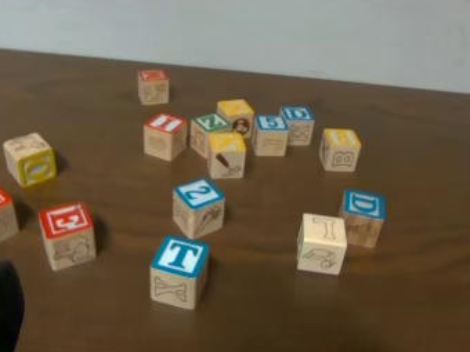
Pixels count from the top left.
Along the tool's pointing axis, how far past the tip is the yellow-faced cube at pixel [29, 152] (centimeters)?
25.0 centimeters
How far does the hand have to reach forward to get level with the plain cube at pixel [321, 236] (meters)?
0.184 meters
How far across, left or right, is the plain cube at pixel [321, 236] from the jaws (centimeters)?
5.2 centimeters right
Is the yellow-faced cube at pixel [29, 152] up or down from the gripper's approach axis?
Down
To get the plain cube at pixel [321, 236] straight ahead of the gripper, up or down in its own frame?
Down
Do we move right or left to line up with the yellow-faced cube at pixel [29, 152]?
Left
